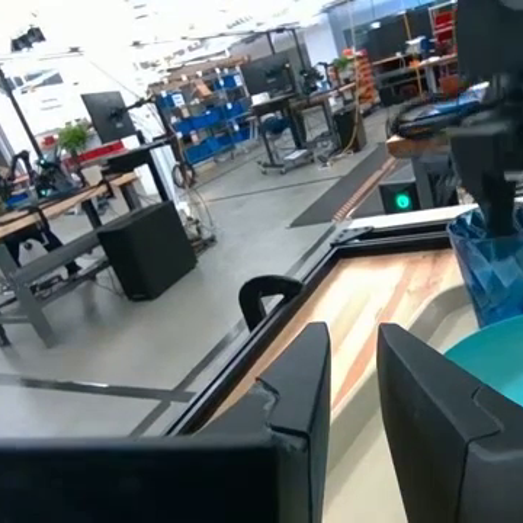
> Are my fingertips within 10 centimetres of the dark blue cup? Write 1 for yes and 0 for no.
0
